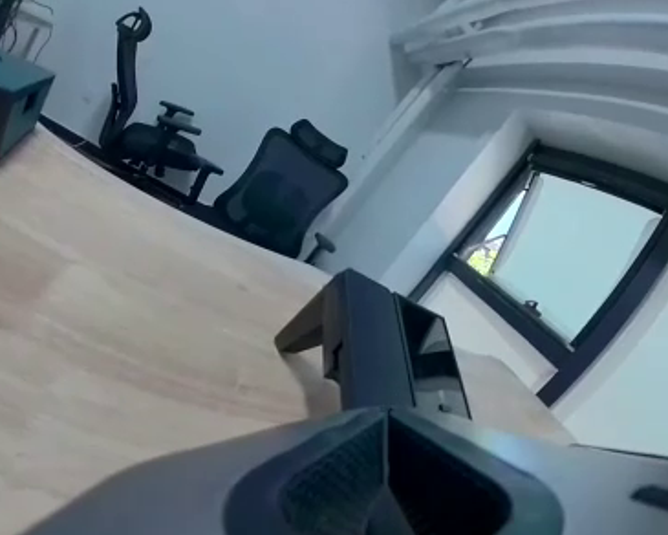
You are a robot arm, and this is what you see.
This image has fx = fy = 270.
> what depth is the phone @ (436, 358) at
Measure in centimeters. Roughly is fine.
19
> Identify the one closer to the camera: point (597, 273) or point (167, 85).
point (597, 273)
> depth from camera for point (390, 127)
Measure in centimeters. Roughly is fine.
167
